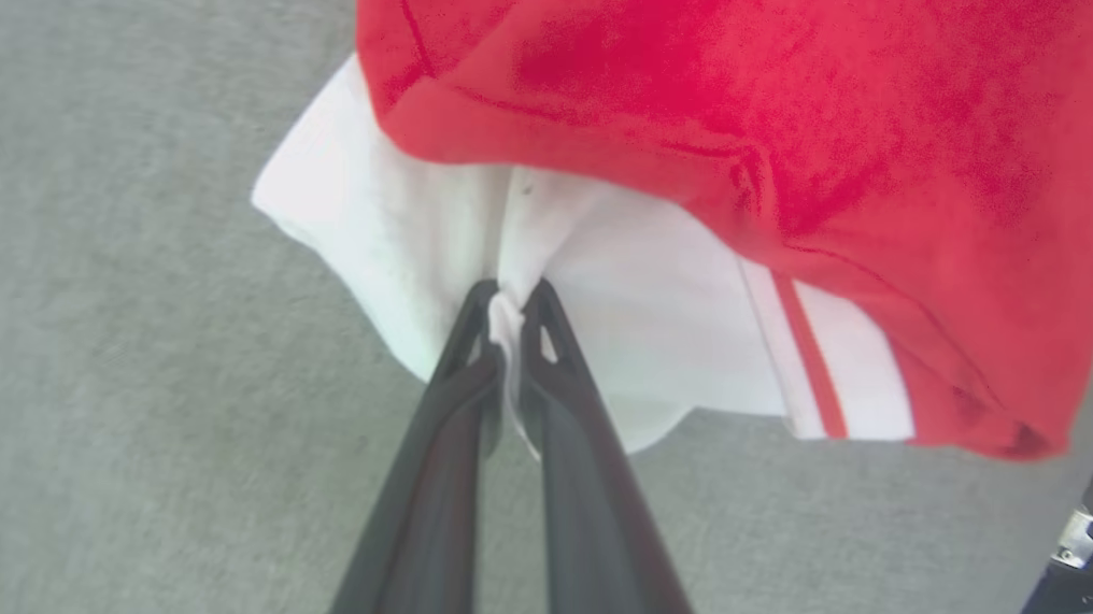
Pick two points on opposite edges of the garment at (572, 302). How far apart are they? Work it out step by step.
True size ≈ 13.9 cm
Edges: (268, 163), (819, 416)
Size in the image = √((819 − 268)² + (416 − 163)²) = 606 px
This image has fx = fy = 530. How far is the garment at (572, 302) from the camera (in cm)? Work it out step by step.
Distance = focal length × true size ÷ size in the image = 530 × 13.9 ÷ 606 = 12.2 cm
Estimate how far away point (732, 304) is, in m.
0.121
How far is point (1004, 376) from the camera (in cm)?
11.9
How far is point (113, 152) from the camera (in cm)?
12.3
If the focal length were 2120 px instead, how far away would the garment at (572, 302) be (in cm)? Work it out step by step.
Distance = focal length × true size ÷ size in the image = 2120 × 13.9 ÷ 606 = 48.6 cm
